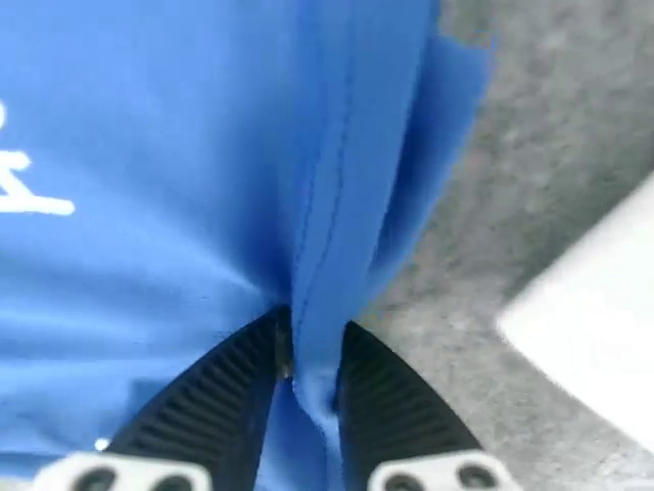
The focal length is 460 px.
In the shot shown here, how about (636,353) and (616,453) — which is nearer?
(636,353)

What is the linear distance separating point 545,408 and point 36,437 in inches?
6.11

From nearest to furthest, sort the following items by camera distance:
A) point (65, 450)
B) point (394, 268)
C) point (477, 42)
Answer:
point (477, 42), point (394, 268), point (65, 450)

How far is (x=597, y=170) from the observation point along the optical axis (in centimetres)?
9.3

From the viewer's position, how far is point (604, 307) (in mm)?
99

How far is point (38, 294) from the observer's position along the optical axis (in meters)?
0.11

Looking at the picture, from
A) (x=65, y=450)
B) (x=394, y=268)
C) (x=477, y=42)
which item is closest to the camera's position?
(x=477, y=42)

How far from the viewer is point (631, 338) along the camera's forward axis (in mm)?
99

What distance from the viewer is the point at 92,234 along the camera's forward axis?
0.346 ft

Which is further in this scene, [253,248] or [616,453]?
[616,453]

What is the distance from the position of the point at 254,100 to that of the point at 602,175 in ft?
0.23

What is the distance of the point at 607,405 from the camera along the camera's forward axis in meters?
0.10

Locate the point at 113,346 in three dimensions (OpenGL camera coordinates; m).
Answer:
(-0.060, -0.027, -0.123)

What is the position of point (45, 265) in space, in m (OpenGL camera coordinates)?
(-0.068, -0.005, -0.108)

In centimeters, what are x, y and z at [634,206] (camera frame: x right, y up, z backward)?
(6.0, 0.8, -9.4)

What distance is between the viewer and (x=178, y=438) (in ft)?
0.27

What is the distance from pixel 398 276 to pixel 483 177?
0.03 metres

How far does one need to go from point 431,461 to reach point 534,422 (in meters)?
0.09

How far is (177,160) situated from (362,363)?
6.0cm

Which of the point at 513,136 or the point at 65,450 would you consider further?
the point at 65,450

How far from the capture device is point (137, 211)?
0.336 ft

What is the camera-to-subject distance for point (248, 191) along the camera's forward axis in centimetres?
10.1

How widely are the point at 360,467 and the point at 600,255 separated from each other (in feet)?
0.21
